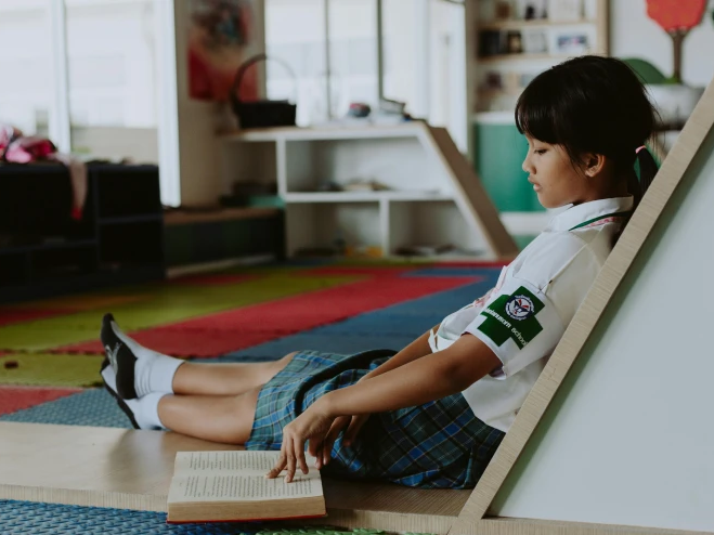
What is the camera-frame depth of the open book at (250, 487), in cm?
154.1
